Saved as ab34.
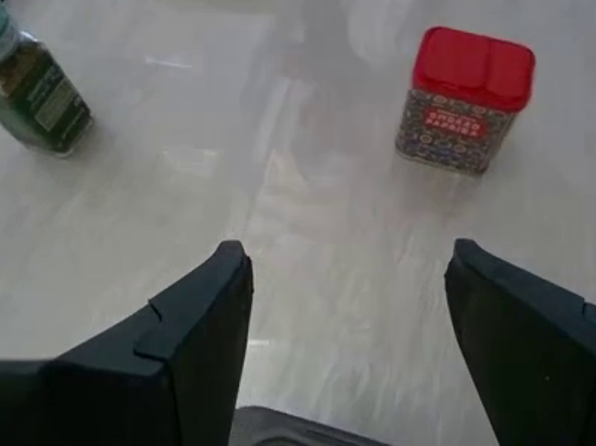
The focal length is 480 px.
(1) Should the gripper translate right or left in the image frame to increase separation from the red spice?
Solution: Left
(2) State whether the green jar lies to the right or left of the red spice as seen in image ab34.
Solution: Left
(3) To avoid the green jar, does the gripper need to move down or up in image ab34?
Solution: Down
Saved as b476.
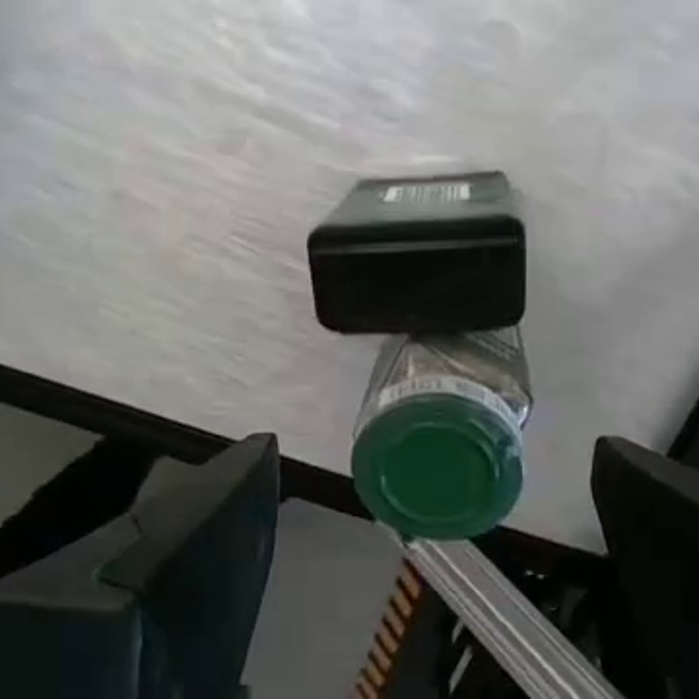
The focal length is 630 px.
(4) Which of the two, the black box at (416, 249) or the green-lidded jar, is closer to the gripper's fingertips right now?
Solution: The green-lidded jar
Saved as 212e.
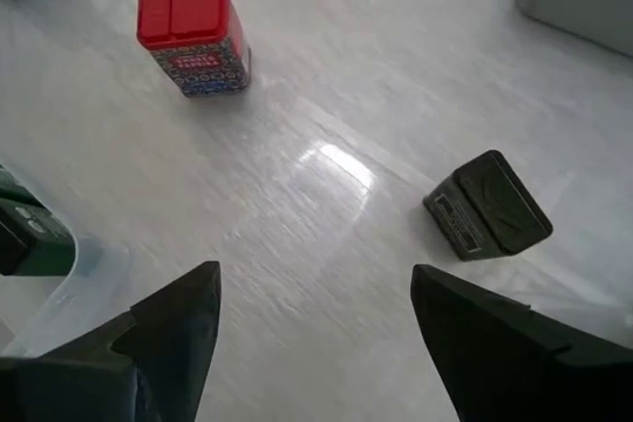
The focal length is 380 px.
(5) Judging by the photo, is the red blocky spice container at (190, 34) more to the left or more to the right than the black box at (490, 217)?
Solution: Left
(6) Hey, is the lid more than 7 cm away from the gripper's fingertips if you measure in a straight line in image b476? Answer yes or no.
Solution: No
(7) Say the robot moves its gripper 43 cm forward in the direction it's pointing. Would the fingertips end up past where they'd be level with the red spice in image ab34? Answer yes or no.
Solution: Yes
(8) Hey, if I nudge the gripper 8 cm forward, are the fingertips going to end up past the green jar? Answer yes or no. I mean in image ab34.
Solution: No
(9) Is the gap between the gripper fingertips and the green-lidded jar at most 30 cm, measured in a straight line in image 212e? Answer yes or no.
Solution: Yes
